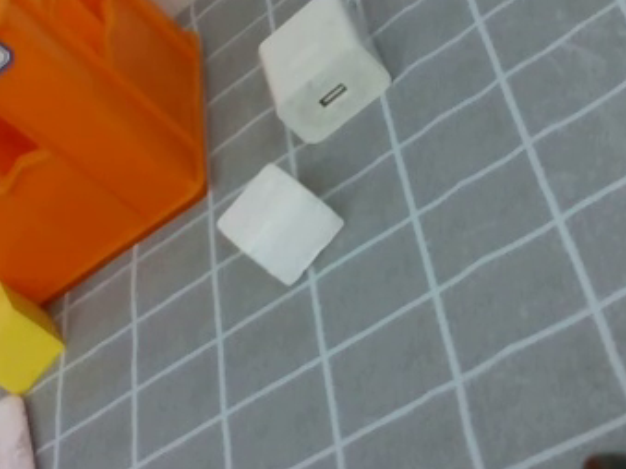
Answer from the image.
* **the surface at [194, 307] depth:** 0.50 m.
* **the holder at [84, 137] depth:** 0.50 m.
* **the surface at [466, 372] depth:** 0.37 m.
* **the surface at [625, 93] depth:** 0.41 m.
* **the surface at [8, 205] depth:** 0.52 m.
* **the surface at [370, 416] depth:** 0.39 m.
